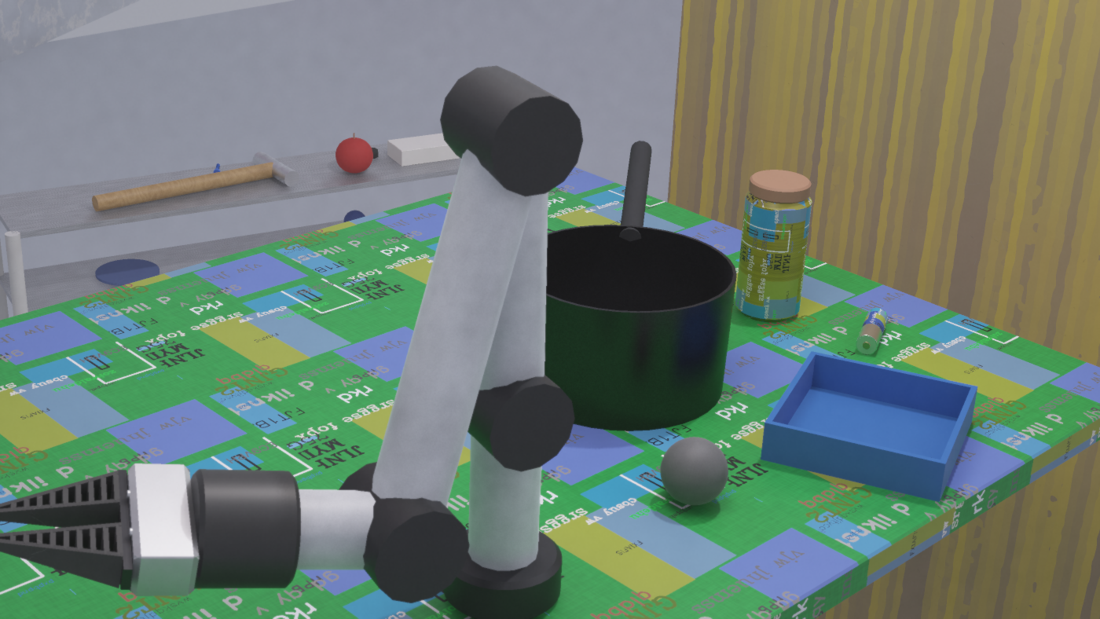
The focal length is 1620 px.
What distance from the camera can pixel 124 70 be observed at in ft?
17.916

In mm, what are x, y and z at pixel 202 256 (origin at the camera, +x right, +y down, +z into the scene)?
(-576, -88, 2678)

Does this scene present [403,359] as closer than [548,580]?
No

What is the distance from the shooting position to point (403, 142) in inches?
108.55

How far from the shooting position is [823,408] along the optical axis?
1453 millimetres

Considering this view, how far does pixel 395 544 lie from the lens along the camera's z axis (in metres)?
0.994

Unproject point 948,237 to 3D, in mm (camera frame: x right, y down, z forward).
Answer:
(474, -85, 1921)

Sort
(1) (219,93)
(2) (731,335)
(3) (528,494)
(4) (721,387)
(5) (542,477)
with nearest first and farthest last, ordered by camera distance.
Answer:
(3) (528,494) → (5) (542,477) → (4) (721,387) → (2) (731,335) → (1) (219,93)

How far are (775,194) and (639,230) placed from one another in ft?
0.465

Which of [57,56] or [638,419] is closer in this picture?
[638,419]

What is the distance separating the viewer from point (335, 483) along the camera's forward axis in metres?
1.307

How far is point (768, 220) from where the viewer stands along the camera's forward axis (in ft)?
5.169

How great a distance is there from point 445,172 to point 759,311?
3.909 ft

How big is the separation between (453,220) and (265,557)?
0.777 ft

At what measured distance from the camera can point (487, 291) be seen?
3.319 feet

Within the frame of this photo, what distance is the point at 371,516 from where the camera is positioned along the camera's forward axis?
3.305ft

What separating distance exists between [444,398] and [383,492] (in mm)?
71

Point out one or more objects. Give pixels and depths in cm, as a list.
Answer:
- pot [636,347]: 137.1 cm
- ball [694,470]: 126.8 cm
